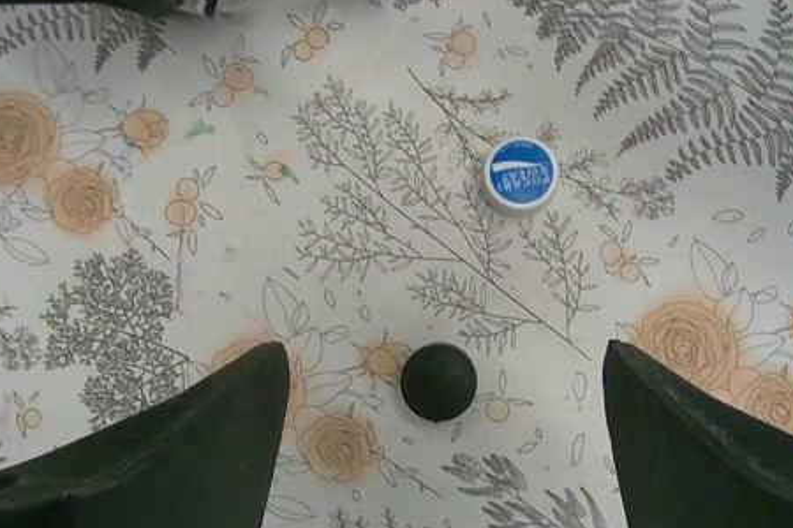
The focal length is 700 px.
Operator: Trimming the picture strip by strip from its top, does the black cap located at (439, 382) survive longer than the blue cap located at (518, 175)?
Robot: Yes.
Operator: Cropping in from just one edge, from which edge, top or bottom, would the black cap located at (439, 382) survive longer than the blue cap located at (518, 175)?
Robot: Top.
